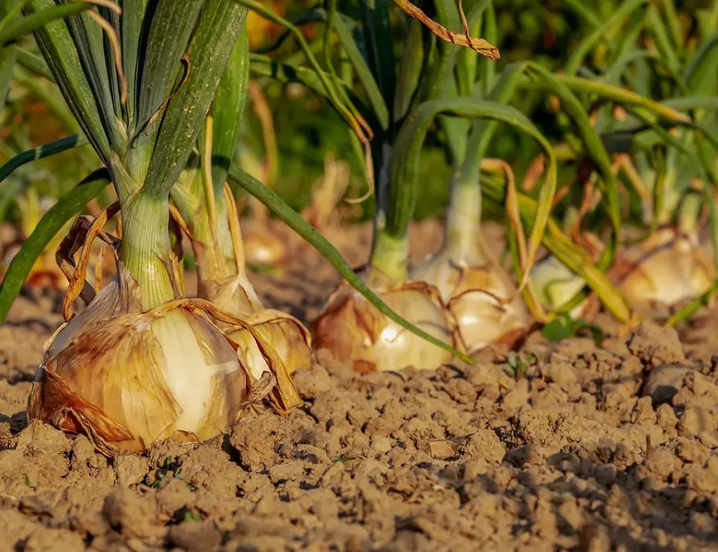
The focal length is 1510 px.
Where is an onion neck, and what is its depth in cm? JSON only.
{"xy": [148, 248], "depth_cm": 62.0}
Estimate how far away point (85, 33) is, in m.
0.599
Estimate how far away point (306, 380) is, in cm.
68.2
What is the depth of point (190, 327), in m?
0.614
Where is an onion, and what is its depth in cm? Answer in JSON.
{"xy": [149, 369], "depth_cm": 59.7}
